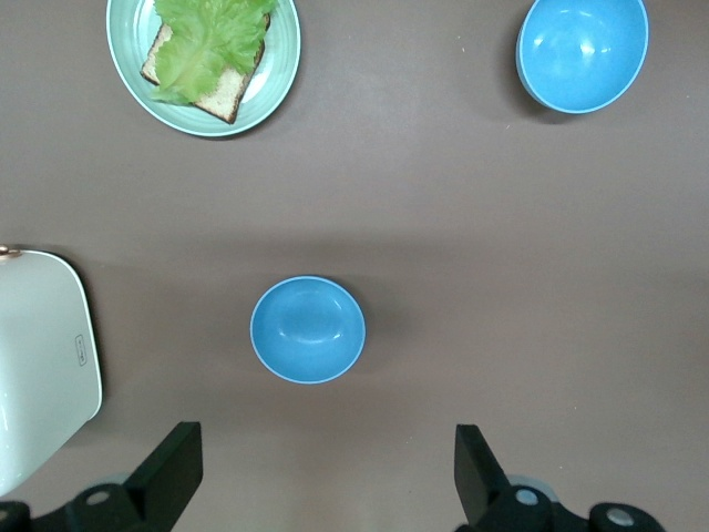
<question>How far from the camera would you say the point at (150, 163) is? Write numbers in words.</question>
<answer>Forty-nine centimetres</answer>
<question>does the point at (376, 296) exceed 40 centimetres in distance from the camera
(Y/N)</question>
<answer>Y</answer>
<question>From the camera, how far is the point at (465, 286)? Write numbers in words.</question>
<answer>Fifty-four centimetres</answer>
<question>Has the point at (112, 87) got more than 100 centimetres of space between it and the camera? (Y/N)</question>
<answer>N</answer>
